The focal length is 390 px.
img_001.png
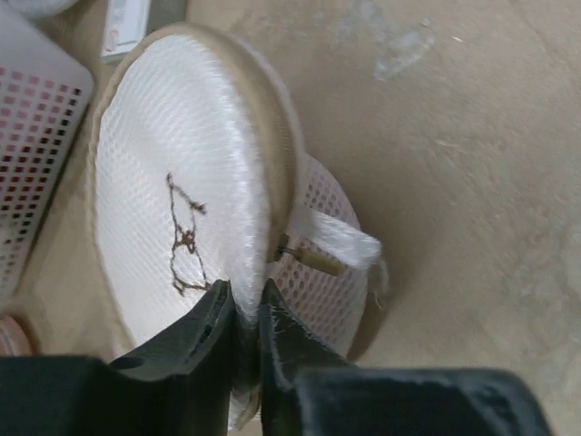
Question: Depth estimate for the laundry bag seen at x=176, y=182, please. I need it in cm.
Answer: about 15cm

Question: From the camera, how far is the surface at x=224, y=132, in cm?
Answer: about 12cm

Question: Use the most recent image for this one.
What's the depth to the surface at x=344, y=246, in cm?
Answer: about 13cm

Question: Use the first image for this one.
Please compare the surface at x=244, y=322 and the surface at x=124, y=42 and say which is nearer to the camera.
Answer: the surface at x=244, y=322

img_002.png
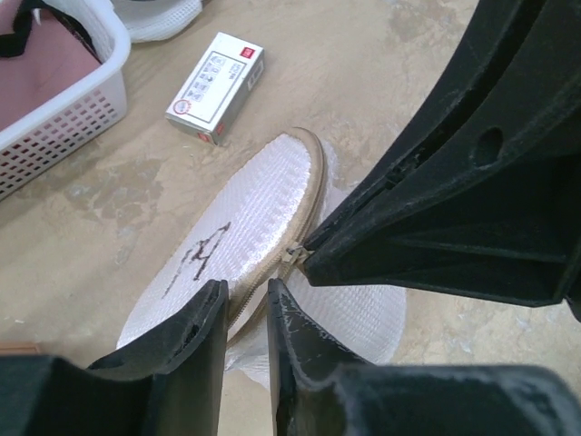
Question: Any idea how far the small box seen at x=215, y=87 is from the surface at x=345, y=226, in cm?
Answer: about 31cm

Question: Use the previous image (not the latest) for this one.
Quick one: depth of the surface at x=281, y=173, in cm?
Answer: about 12cm

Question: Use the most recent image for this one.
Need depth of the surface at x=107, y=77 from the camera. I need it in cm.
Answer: about 32cm

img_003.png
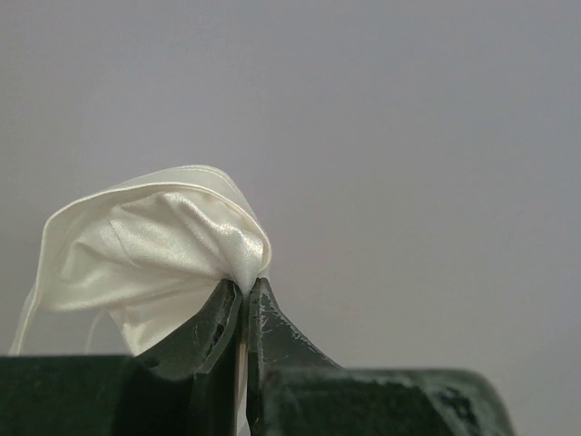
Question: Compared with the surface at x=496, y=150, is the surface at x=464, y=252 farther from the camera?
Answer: yes

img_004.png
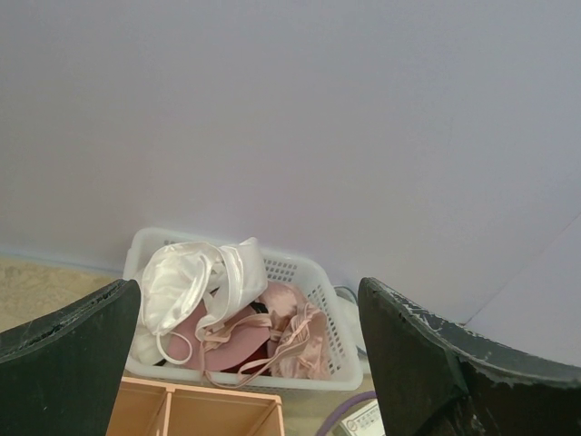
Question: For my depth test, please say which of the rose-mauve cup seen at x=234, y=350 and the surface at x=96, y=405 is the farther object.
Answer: the rose-mauve cup seen at x=234, y=350

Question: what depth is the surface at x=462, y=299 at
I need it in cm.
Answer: about 94cm

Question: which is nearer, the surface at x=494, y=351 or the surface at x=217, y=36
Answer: the surface at x=494, y=351

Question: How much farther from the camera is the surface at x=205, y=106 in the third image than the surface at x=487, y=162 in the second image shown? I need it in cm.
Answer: 15cm

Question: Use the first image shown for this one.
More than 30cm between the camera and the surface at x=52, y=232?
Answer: yes

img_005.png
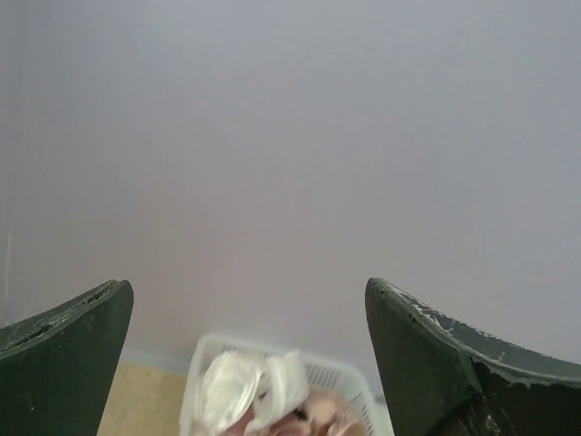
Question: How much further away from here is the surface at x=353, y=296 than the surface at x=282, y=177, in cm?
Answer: about 11cm

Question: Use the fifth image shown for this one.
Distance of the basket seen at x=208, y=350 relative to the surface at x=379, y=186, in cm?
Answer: about 43cm

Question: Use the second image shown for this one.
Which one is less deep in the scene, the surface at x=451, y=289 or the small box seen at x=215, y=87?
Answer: the surface at x=451, y=289

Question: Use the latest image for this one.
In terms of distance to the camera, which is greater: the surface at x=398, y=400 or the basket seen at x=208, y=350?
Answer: the basket seen at x=208, y=350

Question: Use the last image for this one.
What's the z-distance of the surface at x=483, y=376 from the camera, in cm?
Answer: about 7cm

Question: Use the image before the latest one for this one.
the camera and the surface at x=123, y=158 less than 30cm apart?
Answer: no

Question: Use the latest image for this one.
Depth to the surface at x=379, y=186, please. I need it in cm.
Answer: about 64cm

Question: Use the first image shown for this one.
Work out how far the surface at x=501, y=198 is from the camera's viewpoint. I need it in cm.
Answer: about 18cm

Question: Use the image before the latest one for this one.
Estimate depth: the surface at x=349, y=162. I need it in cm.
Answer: about 63cm

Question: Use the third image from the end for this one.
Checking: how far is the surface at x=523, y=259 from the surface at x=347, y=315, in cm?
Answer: about 19cm

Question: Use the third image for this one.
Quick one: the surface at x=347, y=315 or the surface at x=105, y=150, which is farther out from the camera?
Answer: the surface at x=347, y=315

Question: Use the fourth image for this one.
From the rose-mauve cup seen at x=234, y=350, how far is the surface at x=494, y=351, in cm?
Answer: about 46cm

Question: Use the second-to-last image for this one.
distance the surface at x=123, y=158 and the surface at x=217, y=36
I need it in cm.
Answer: about 22cm

